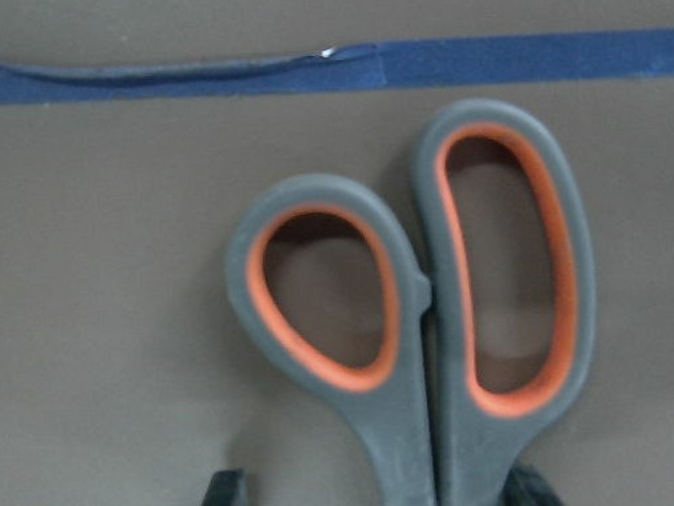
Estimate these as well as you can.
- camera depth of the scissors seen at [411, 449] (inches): 5.6
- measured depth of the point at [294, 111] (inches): 5.6
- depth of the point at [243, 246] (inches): 5.6
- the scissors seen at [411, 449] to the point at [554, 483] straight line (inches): 1.6
